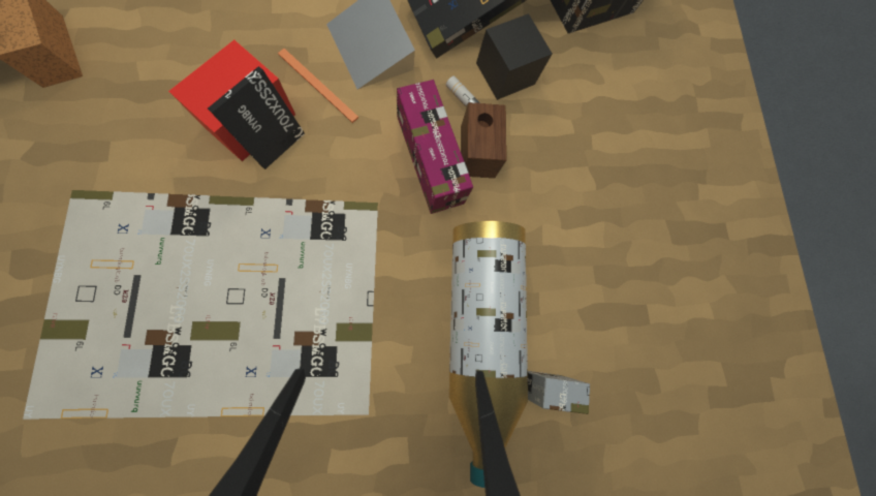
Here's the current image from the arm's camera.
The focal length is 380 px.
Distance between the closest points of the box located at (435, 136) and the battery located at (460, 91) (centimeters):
3.1
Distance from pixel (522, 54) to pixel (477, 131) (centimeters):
10.0
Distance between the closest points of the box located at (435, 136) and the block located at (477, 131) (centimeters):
0.7
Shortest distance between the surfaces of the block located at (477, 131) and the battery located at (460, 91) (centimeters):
1.0
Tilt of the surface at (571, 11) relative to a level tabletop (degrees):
90
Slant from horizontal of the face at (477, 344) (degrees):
27
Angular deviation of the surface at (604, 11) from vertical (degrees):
0
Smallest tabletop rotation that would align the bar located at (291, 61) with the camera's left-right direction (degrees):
43
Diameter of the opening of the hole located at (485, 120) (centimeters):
1.6
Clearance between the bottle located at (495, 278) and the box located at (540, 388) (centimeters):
0.7
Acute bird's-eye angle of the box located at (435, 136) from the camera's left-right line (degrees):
71
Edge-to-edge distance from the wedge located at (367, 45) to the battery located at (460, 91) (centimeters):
4.2
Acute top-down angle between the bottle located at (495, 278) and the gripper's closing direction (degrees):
89
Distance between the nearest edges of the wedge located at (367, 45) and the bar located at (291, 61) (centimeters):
2.4
